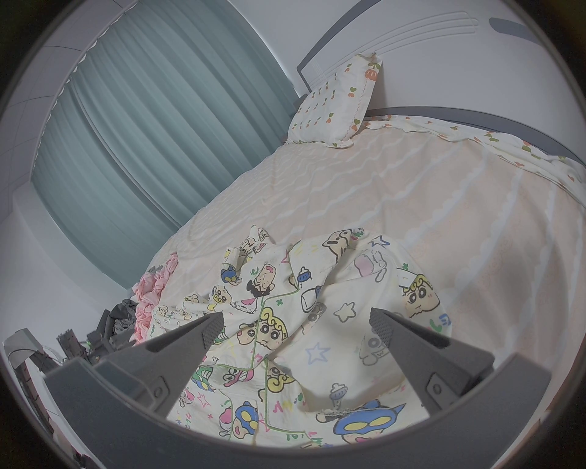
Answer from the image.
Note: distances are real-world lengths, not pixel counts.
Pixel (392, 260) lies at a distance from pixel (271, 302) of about 147 millimetres.
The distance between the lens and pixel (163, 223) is 1348 millimetres.
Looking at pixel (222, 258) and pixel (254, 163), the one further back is pixel (254, 163).
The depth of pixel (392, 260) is 156 millimetres.
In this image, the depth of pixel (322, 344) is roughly 138 millimetres.
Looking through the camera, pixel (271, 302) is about 179 millimetres away.
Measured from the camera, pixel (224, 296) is 251 millimetres away.
